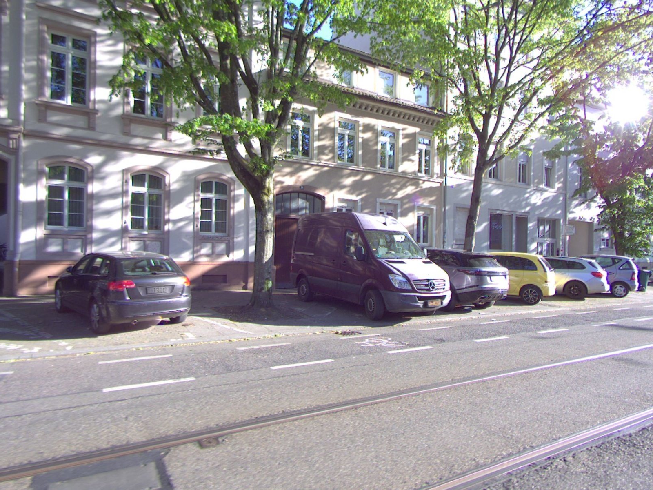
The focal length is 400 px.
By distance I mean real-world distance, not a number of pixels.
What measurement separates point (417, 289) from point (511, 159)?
16.3 m

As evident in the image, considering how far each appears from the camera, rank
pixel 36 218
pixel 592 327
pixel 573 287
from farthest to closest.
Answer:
pixel 573 287
pixel 36 218
pixel 592 327

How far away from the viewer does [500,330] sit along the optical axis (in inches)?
325

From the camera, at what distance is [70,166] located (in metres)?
12.0

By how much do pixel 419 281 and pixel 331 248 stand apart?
2675 mm

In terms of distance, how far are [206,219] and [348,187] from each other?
6.00 metres

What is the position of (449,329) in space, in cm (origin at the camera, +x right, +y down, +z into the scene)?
(248, 164, 824)

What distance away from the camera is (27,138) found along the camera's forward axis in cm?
1097

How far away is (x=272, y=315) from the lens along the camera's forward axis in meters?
9.34

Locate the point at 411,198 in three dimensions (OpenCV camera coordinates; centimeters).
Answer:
(385, -205, 1852)

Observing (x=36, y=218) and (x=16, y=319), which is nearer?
(x=16, y=319)

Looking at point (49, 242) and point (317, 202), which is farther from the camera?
point (317, 202)

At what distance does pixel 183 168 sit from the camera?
43.3ft

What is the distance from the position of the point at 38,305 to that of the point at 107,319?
4.08 m

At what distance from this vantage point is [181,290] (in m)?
7.68

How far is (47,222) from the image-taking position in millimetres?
11756

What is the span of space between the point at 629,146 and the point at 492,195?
5.84 m

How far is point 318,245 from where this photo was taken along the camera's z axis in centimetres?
1144

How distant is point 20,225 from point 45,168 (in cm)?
175

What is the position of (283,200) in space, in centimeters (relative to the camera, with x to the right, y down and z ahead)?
(-198, -195, 1828)

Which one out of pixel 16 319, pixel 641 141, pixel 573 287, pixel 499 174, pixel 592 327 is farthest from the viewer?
pixel 499 174

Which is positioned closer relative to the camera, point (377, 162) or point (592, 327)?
point (592, 327)

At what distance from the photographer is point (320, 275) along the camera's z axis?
11.3 m
